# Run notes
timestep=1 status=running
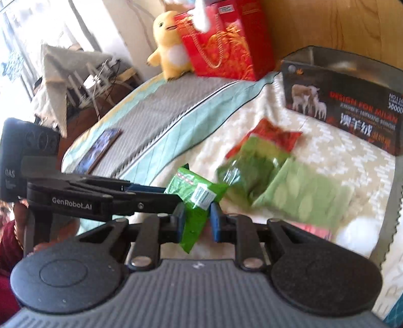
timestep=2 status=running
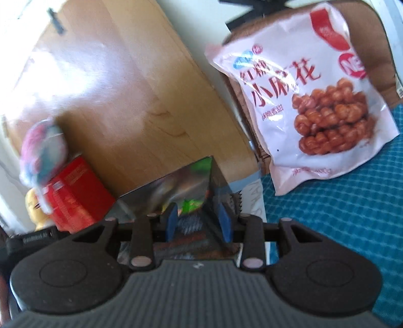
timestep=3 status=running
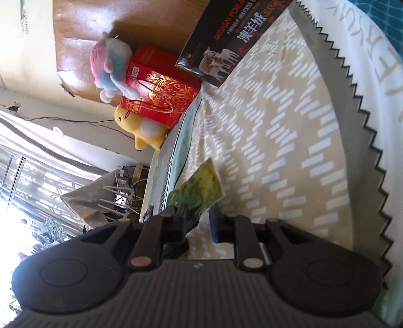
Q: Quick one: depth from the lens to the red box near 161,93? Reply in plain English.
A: Estimated at 19.1 in.
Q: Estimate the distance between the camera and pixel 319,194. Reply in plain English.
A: Somewhere near 3.3 in.
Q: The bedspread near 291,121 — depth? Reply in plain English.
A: Depth: 4.7 in.
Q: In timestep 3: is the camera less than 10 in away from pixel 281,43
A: Yes.
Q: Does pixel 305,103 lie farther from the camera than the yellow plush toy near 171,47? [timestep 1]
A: No.
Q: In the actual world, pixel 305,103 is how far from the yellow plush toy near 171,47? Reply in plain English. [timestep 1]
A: Around 16.2 in.
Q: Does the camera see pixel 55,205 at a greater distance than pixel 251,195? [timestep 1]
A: No.
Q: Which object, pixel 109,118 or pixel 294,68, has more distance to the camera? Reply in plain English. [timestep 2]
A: Pixel 109,118, I'd say.
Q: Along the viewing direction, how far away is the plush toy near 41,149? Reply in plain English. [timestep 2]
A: Approximately 11.9 in.
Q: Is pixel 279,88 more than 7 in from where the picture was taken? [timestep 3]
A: No.
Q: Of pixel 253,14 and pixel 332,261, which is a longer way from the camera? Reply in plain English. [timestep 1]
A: Pixel 253,14, I'd say.
